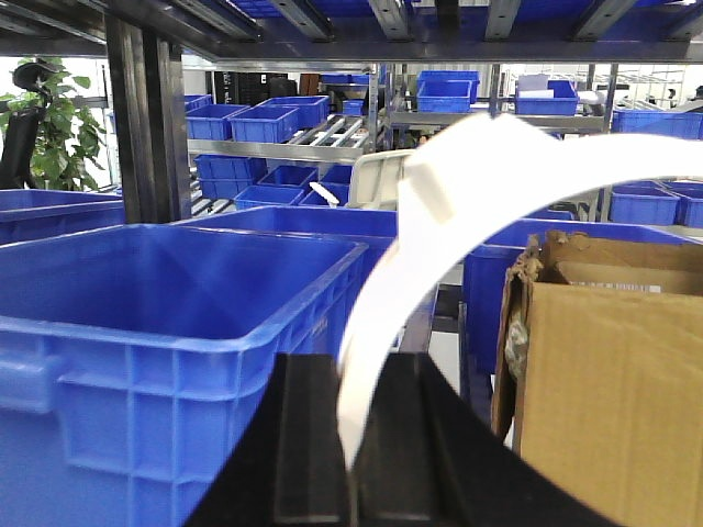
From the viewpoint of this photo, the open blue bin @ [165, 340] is 29 cm away.
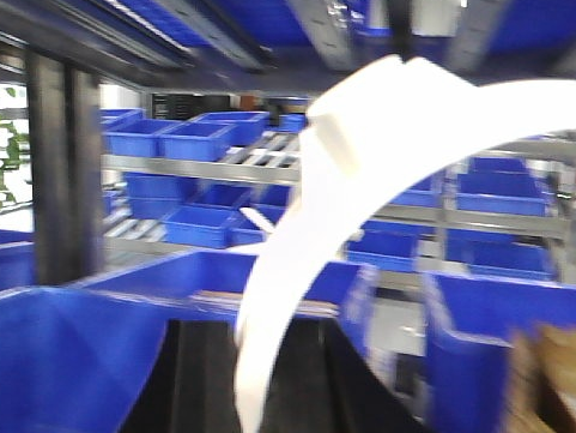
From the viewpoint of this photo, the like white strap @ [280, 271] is 11 cm away.
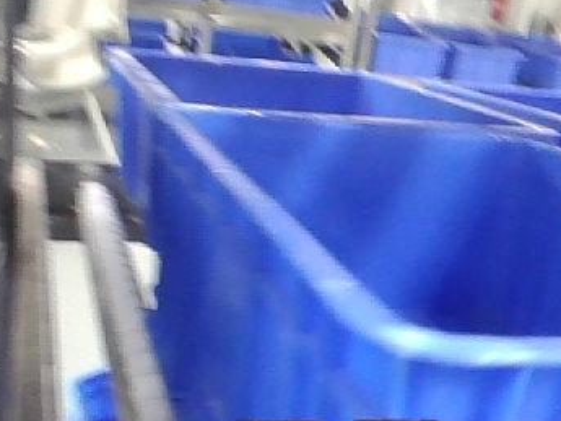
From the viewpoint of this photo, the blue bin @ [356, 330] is 24 cm away.
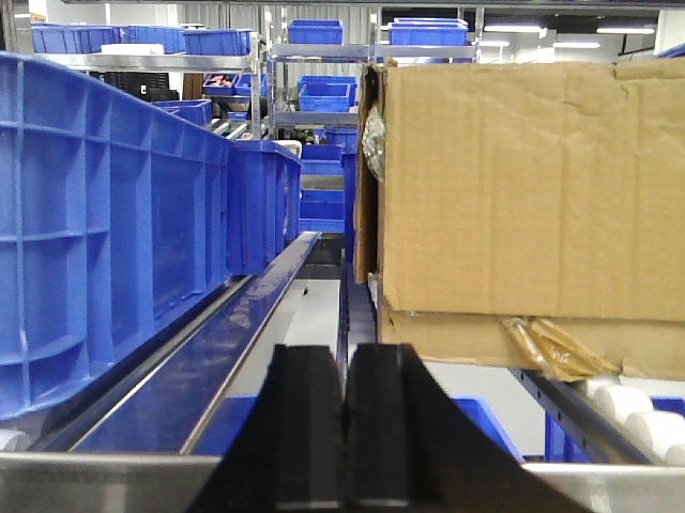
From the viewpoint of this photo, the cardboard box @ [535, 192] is 32 cm away.
